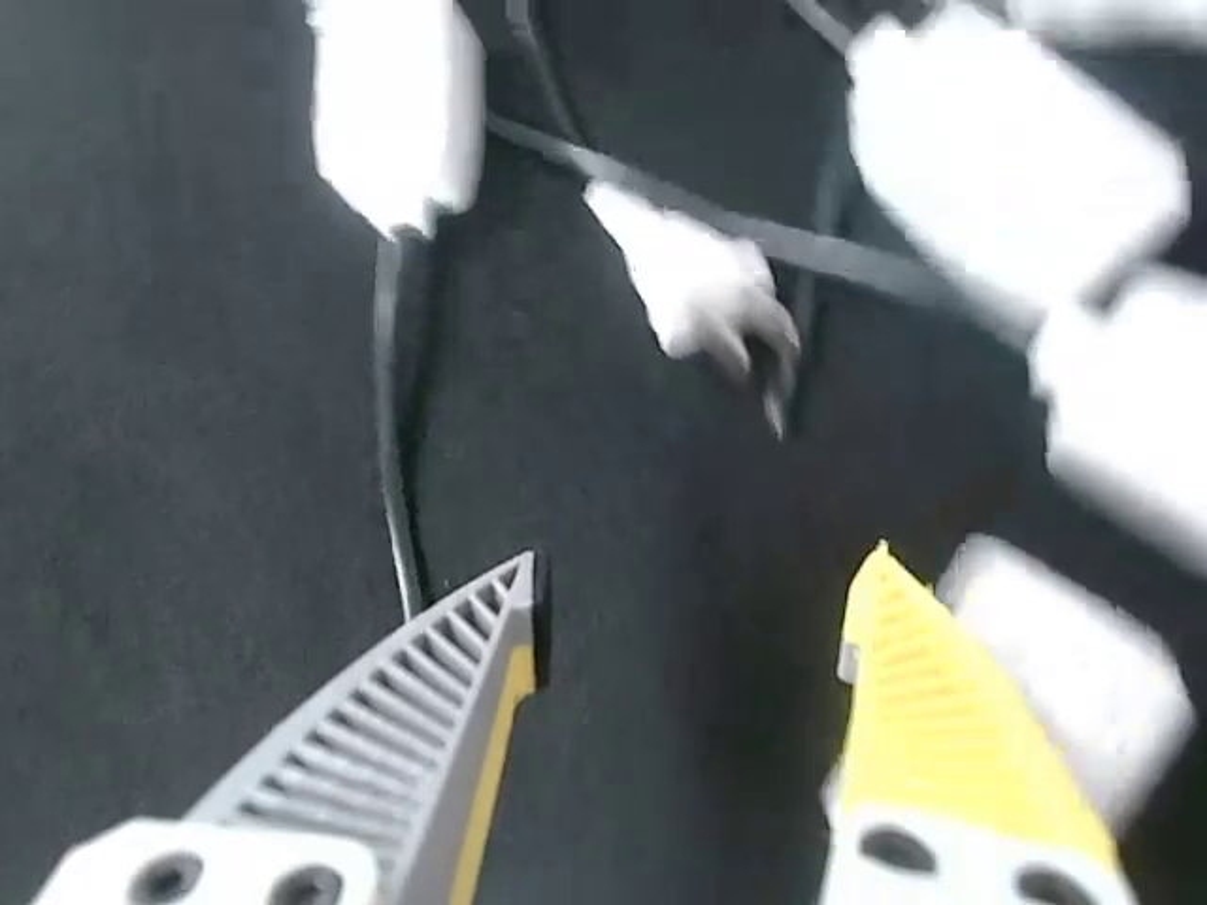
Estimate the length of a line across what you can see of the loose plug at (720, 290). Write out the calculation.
True size ≈ 2.1 cm
Opposite edges: (651, 327), (768, 266)
Size in the image = √((768 - 651)² + (327 - 266)²) = 132 px
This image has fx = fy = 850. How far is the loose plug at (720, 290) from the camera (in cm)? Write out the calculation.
Depth = focal length · true size / size in the image = 850 · 2.1 / 132 = 13.5 cm
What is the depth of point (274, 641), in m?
0.146
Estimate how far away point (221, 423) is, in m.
0.160
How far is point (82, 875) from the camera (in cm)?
6.9
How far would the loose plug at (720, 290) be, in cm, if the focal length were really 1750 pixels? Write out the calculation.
Depth = focal length · true size / size in the image = 1750 · 2.1 / 132 = 27.8 cm
